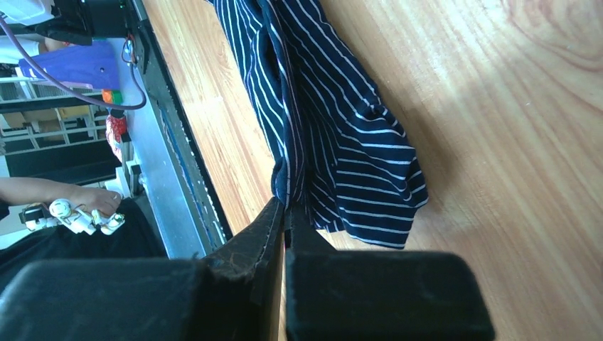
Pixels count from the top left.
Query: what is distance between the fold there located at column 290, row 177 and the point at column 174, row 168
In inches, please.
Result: 18.2
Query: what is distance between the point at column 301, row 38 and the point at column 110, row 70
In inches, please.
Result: 33.1
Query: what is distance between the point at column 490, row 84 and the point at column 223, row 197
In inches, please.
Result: 12.8
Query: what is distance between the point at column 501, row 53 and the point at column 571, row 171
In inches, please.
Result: 1.8
